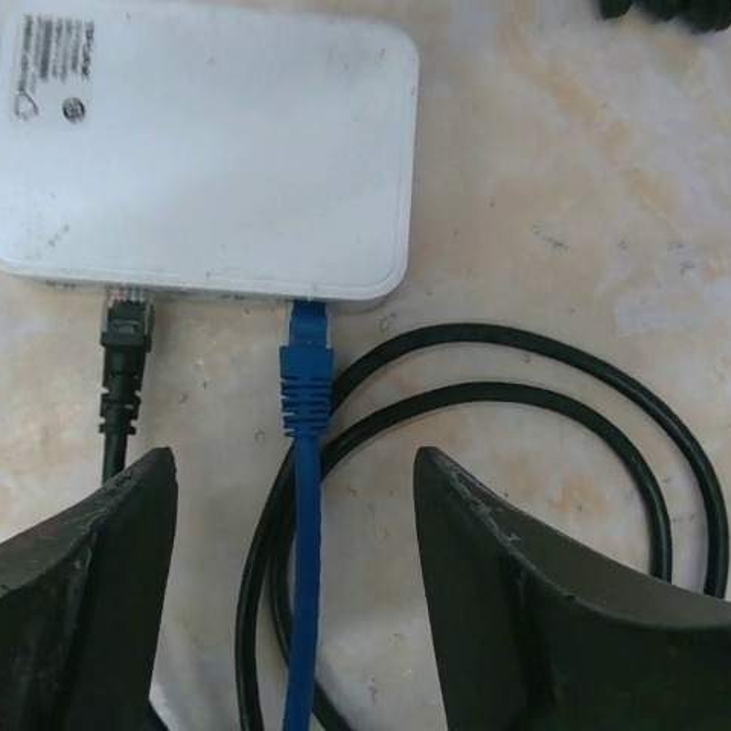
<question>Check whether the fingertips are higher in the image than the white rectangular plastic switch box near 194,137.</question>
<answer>No.</answer>
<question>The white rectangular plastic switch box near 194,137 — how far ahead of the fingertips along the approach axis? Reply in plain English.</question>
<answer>Moving straight along its axis, the tool tip reaches the level of the white rectangular plastic switch box near 194,137 after 62 millimetres.</answer>
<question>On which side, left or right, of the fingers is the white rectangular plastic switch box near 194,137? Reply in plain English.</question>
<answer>The side of the gripper that the white rectangular plastic switch box near 194,137 is on is the left.</answer>
